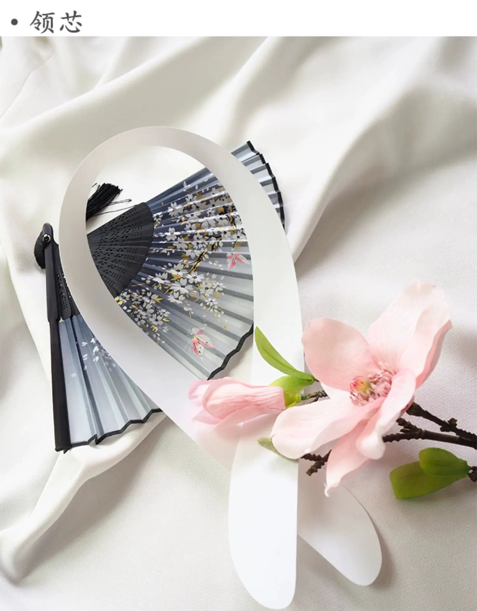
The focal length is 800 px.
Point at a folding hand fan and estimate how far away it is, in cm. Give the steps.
Position in the image: (157, 291)
Edges: (57, 448), (257, 152)
Size in the image = sqrt((257 - 57)^2 + (448 - 152)^2) = 357 px
Actual size ≈ 36.7 cm
Distance from the camera = focal length * actual size / size in the image = 800 * 36.7 / 357 = 82.2 cm
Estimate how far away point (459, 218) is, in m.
0.82
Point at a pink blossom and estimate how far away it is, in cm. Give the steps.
Position in the image: (365, 379)
Edges: (297, 456), (437, 288)
Size in the image = sqrt((437 - 297)^2 + (456 - 288)^2) = 219 px
Actual size ≈ 15.3 cm
Distance from the camera = focal length * actual size / size in the image = 800 * 15.3 / 219 = 55.9 cm
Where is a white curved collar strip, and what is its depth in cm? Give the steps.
Position in the image: (282, 332)
Edges: (121, 134), (289, 600)
Size in the image = sqrt((289 - 121)^2 + (600 - 134)^2) = 495 px
Actual size ≈ 42.9 cm
Distance from the camera = focal length * actual size / size in the image = 800 * 42.9 / 495 = 69.3 cm
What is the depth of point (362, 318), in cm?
77.6
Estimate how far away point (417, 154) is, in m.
0.88
